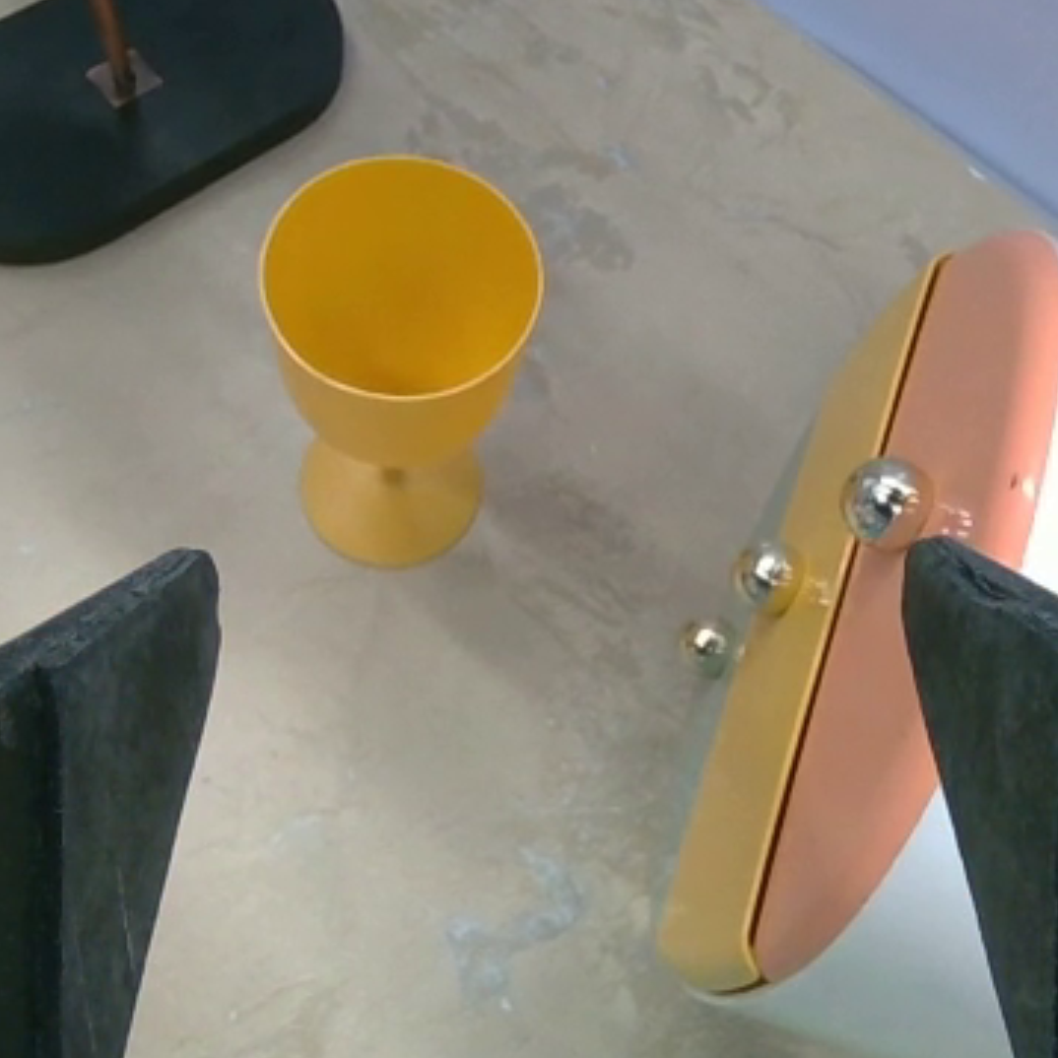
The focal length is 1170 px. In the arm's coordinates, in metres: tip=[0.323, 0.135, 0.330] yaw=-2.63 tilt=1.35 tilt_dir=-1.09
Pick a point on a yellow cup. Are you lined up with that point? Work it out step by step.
Yellow cup: at (403, 270)
Going straight down, the gripper lands at: (419, 846)
Gap right in the image ~ -0.021 m
Gap up in the image ~ 0.169 m
Image right, in the arm's axes = (cos(yaw), sin(yaw)) = (cos(-2.63), sin(-2.63)) = (-0.872, -0.490)
Image up, in the arm's axes = (-sin(yaw), cos(yaw)) = (0.490, -0.872)
Move = gap right * image right + gap up * image up = -0.021 * (-0.872, -0.490) + 0.169 * (0.490, -0.872) = (0.101, -0.137) m
New position = tip + move = (0.323, 0.135) + (0.101, -0.137) = (0.424, -0.002) m
Distance to move = sqrt(0.101**2 + (-0.137)**2) = 0.170 m
Lined up (within 0.02 m)? 0.170 >= 0.02, so no
